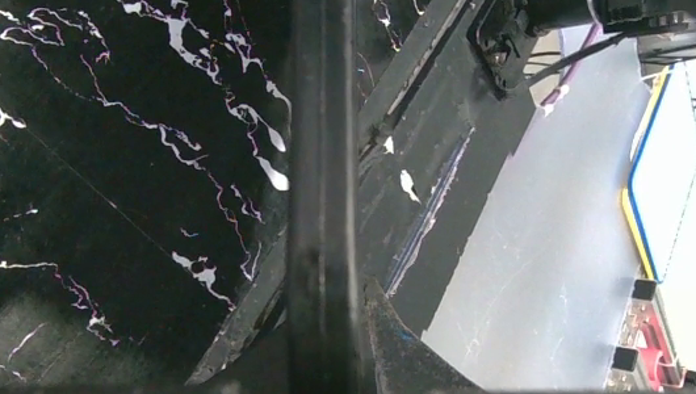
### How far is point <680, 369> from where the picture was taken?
88.0 centimetres

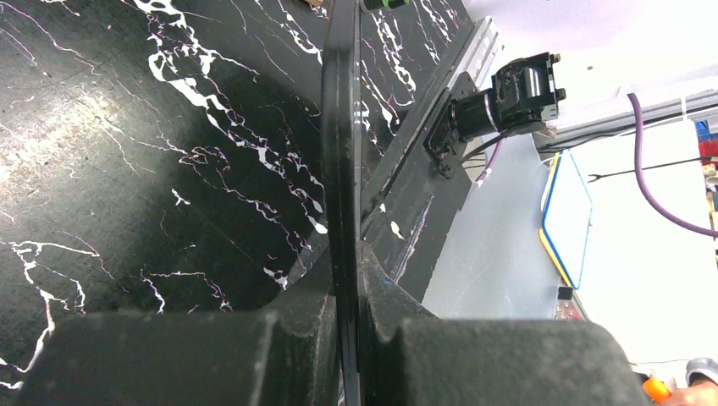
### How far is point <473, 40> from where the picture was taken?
65.1 centimetres

